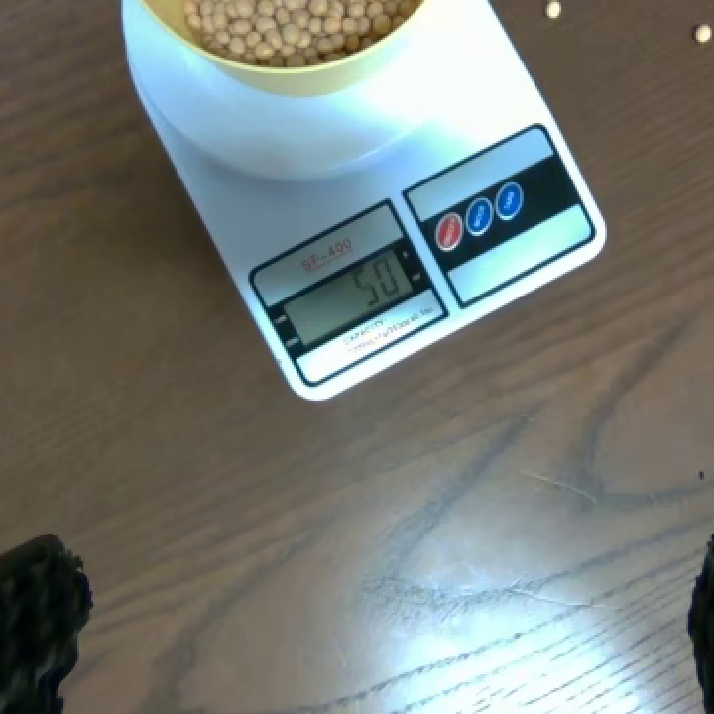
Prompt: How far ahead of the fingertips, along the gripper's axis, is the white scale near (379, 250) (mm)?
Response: about 192 millimetres

